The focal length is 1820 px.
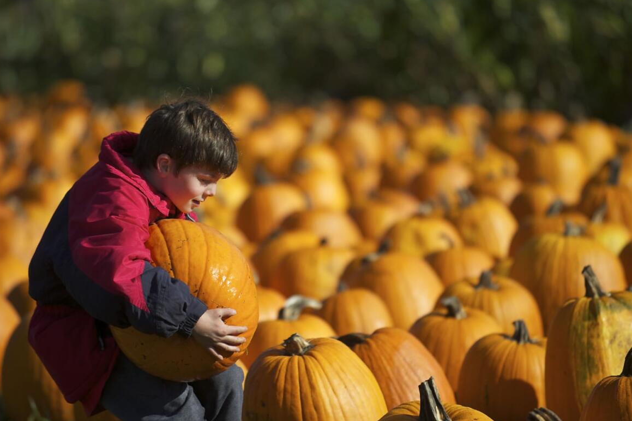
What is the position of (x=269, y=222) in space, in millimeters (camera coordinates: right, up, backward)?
(-348, -90, -13639)

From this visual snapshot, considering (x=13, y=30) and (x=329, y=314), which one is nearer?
(x=329, y=314)

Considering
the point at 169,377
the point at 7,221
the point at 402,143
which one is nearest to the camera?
the point at 169,377

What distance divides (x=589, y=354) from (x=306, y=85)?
63.3 ft

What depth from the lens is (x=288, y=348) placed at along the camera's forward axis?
6617 millimetres

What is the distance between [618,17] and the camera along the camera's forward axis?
18091 millimetres

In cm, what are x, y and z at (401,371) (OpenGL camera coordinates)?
(33, -63, -706)

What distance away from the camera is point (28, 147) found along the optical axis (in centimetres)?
1916

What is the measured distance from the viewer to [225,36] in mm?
26152

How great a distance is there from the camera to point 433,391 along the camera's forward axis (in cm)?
546

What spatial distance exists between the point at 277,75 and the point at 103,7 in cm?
289

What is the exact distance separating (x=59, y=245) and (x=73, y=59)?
71.3 ft

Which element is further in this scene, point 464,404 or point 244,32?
point 244,32

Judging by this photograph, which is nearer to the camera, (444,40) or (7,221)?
(7,221)

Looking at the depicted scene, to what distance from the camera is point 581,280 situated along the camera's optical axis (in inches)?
357

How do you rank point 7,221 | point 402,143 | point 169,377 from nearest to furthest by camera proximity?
point 169,377
point 7,221
point 402,143

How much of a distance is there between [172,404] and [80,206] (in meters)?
0.73

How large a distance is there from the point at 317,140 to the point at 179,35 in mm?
8579

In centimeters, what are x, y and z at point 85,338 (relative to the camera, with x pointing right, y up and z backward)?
(-76, -42, -597)

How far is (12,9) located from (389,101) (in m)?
8.92

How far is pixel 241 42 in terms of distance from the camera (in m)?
26.2

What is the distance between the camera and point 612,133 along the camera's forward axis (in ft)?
56.9

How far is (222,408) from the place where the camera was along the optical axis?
6.39m
